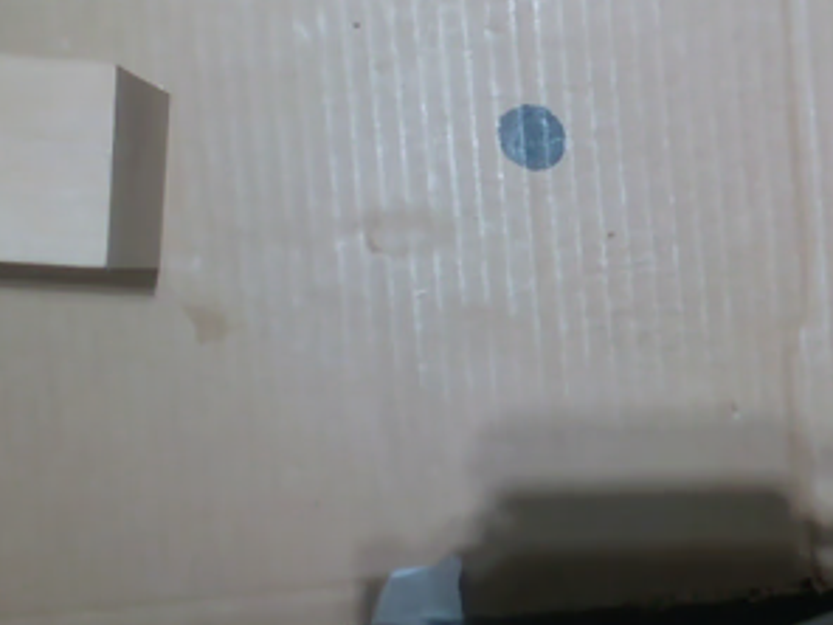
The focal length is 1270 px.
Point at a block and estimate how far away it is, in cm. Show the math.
Location: (32, 133)
Opposite edges: (23, 261), (37, 59)
Size in pixels = sqrt((37 - 23)^2 + (261 - 59)^2) = 202 px
Real size: about 5.6 cm
Distance = focal length * real size / size in pixels = 1270 * 5.6 / 202 = 35.2 cm
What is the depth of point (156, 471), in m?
0.419
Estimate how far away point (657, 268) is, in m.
0.416
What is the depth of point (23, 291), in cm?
41.8
